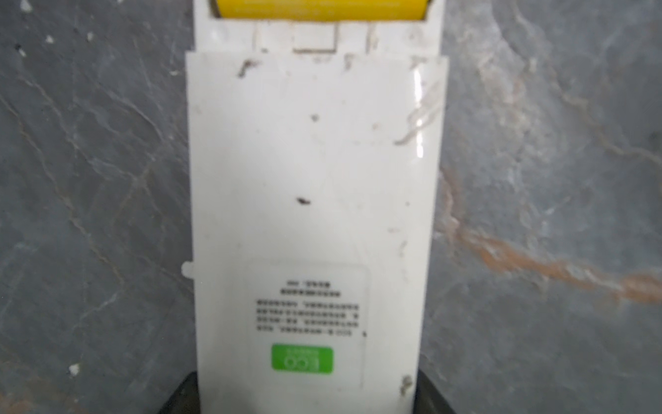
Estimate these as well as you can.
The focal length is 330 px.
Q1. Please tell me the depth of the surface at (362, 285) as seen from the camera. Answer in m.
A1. The depth is 0.077 metres.

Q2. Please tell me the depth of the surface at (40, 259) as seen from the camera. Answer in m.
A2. The depth is 0.094 metres.

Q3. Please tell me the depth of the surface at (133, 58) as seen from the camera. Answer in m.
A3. The depth is 0.081 metres.

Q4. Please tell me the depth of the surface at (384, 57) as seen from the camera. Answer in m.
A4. The depth is 0.068 metres.

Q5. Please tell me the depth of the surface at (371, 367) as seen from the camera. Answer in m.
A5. The depth is 0.081 metres.

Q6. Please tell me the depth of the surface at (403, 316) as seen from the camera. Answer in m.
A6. The depth is 0.078 metres.

